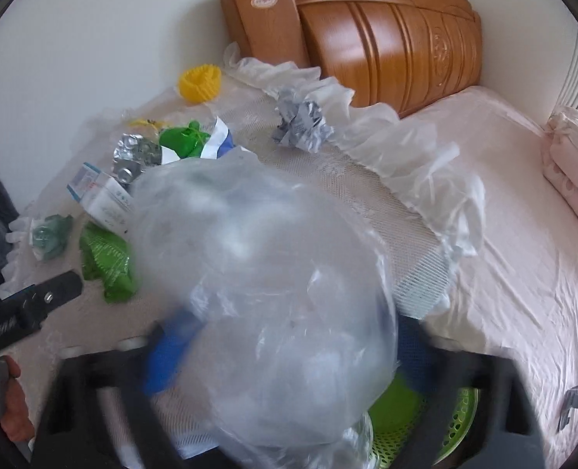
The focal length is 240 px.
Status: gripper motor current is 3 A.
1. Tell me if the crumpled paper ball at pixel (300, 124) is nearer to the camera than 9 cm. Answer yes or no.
no
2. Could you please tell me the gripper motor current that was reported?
The reported gripper motor current is 3 A.
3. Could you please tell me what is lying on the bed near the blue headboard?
The headboard is actually brown rather than blue, and crumpled wads and a ruffled white cloth lie on the bed near it.
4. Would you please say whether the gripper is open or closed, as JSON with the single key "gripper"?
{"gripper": "closed"}
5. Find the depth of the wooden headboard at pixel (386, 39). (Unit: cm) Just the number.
45.6
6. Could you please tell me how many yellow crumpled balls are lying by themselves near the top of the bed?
There is one yellow crumpled ball lying by itself there.
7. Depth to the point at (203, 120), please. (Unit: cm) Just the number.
29.5
